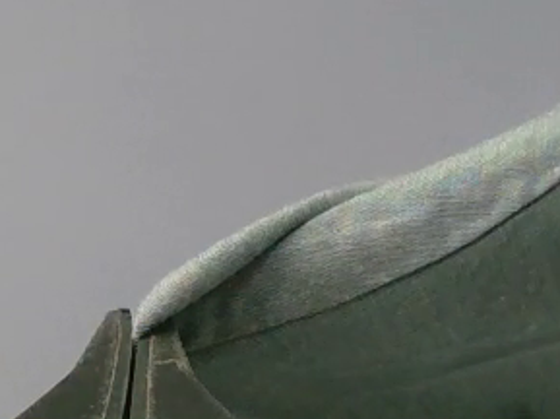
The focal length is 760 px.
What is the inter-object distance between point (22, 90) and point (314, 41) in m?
0.217

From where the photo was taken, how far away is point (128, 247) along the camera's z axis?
0.613 metres

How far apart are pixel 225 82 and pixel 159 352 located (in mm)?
465

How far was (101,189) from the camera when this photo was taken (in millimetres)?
591

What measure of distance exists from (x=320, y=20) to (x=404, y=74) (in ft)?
0.260

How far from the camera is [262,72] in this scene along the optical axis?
1.863ft

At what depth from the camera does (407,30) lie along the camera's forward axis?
0.578 meters

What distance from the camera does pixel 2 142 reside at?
559mm

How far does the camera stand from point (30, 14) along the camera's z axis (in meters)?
0.517

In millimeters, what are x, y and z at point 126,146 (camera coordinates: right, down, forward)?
(-119, -49, 581)

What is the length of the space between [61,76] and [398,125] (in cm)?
26.0

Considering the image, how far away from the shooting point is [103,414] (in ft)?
0.299

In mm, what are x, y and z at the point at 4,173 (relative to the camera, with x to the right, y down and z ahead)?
(-215, -28, 571)

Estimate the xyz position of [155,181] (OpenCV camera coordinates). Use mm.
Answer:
(-99, -22, 596)

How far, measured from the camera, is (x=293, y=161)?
1.992 feet

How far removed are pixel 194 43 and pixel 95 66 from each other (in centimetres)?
7.4

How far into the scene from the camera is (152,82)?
1.827 ft
